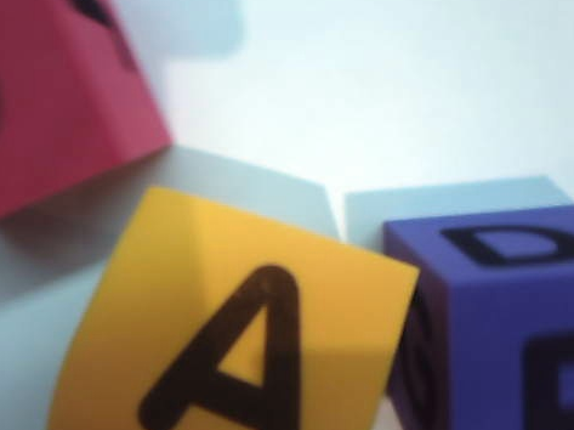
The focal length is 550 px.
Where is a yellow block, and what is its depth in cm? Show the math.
Position in the image: (200, 266)
Opposite edges: (81, 326), (372, 420)
Size in pixels = sqrt((372 - 81)^2 + (420 - 326)^2) = 306 px
Real size: about 4.5 cm
Depth = focal length * real size / size in pixels = 550 * 4.5 / 306 = 8.1 cm
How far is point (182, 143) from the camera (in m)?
0.136
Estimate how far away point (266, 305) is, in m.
0.085
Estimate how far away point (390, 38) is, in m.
0.133
